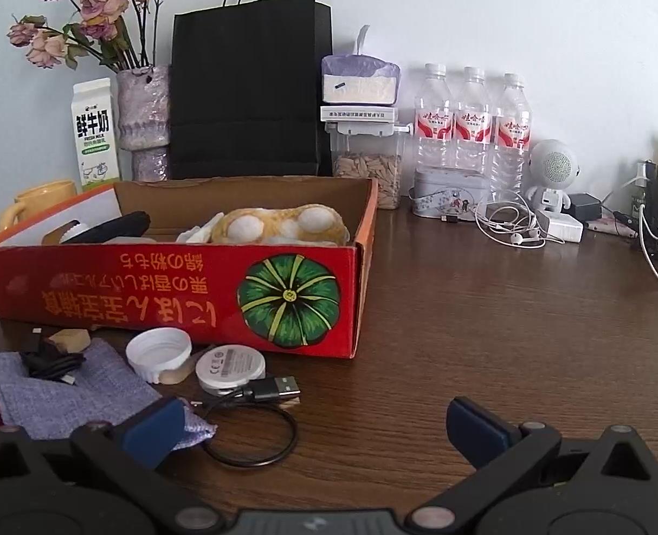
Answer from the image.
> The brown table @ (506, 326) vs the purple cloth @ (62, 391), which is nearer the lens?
It's the purple cloth.
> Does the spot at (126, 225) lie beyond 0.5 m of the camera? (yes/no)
no
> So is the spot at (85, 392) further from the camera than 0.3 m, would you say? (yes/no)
no
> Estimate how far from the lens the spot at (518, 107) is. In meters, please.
Depth: 0.548 m.
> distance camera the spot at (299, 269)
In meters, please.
Its depth is about 0.217 m.
